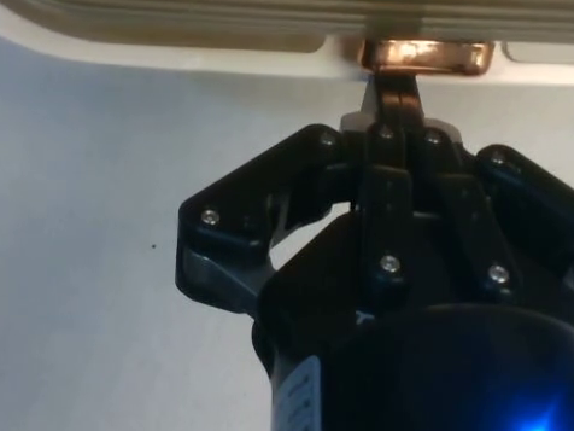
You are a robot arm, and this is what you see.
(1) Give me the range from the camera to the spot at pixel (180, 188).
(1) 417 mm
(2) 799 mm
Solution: 1
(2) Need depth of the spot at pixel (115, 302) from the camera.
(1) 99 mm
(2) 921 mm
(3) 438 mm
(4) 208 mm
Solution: 3
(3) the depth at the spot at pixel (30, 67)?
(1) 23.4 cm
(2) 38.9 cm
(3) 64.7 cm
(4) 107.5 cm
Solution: 2
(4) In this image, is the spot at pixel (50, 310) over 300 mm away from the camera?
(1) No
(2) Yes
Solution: 2
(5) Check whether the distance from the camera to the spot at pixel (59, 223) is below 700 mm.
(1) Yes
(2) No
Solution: 1
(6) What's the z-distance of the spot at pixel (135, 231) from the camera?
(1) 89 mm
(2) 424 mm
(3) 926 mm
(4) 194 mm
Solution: 2
